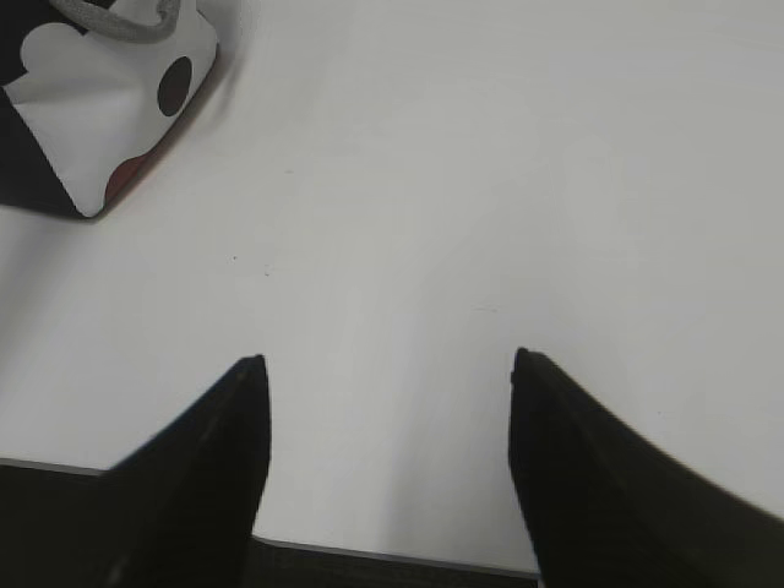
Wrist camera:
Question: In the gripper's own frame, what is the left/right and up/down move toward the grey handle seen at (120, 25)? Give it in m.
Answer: Move 0.160 m left and 0.057 m up.

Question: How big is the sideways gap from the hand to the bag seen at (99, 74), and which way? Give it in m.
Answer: Maybe 0.184 m left.

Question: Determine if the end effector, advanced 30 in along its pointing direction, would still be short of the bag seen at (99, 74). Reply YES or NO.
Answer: NO

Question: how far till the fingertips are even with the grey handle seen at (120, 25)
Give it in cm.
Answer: Something like 30.9 cm.

